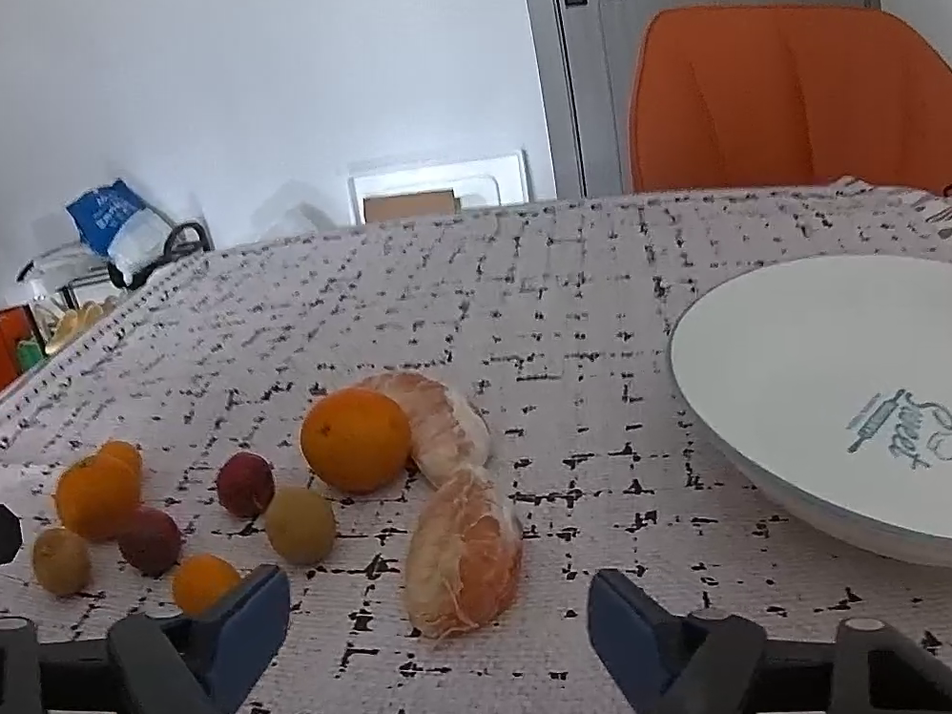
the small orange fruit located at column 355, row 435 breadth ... 4.2 cm
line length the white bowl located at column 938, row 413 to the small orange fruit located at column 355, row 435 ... 23.5 cm
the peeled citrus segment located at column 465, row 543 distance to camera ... 21.7 cm
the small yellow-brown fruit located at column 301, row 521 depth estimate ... 24.3 cm
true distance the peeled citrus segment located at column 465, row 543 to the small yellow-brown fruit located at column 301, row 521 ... 6.2 cm
